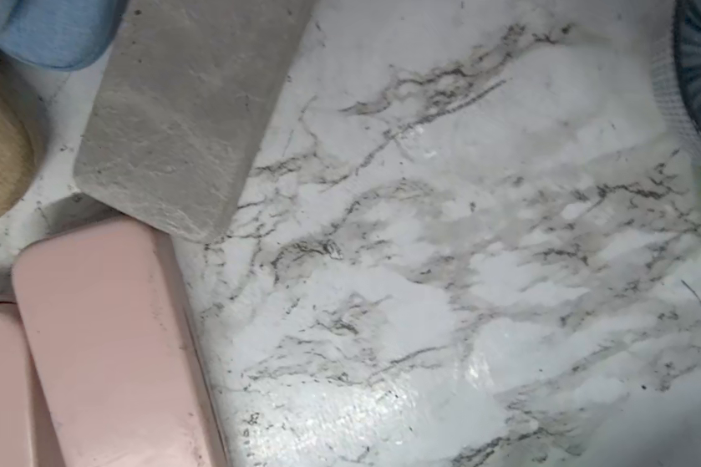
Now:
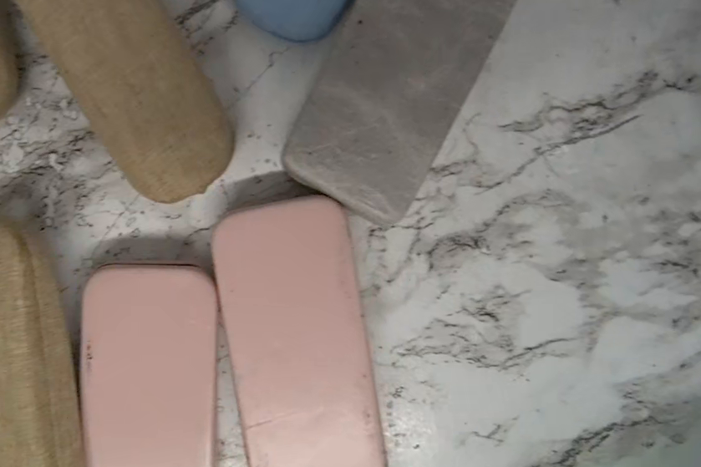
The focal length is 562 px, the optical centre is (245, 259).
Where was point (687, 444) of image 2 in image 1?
[586, 456]
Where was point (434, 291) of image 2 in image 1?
[282, 305]
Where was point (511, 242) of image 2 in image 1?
[365, 243]
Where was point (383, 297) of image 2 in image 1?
[227, 317]
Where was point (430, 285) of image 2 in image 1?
[278, 299]
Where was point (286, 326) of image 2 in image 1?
[100, 366]
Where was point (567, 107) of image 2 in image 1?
[418, 79]
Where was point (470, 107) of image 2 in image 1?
[305, 90]
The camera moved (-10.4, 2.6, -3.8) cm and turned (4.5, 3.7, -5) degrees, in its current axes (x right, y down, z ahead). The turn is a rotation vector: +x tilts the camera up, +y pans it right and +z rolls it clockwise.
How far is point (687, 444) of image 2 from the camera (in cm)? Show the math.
Match in image 1: (586, 456)
Lens distortion: small, but non-square pixels can throw off triangulation
Depth by eye: about 30.0 cm
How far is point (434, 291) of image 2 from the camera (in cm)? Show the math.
Match in image 1: (282, 305)
Lens distortion: small
Without the rotation = (282, 305) rotated by (-4.5, -3.7, 5) degrees = (240, 351)
Parallax in x = 240 - 434 = -194 px
Pixels from centre = 240 - 245 = -5 px
Depth = (focal length * move right - pixels from centre * move ahead) / parallax = (562 * (-10.4) - (-5) * (-3.8)) / (-194) = (-5844.8 - 19) / (-194) = -5863.8 / (-194) = 30.2 cm
